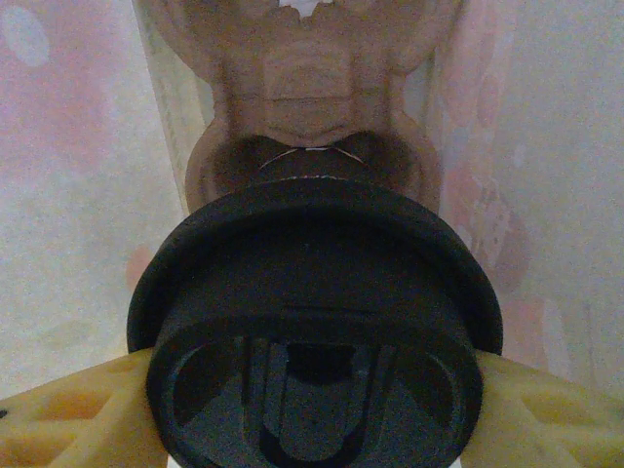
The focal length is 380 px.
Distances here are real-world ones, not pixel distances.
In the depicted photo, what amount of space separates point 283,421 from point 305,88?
0.106 meters

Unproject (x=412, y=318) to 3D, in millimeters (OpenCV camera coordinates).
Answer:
(17, 14, 62)

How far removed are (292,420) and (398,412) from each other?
21mm

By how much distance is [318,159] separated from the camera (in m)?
0.126

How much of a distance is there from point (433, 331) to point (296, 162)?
0.256 ft

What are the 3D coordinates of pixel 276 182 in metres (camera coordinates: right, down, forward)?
(-0.007, -0.011, 0.079)

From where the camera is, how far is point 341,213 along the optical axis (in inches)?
2.83

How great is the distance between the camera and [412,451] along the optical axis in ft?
0.263

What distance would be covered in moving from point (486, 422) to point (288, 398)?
0.132 ft

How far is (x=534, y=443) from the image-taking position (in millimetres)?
61

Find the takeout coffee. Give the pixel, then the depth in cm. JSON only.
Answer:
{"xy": [313, 322], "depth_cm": 6.0}

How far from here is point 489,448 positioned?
0.075 metres

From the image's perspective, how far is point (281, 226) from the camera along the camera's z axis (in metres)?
0.075

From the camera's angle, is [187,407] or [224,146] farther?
[224,146]

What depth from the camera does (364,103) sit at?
5.52 inches

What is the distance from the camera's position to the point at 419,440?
7.8 centimetres

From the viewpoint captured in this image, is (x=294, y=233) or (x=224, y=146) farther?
(x=224, y=146)

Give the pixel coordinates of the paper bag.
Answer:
(68, 195)
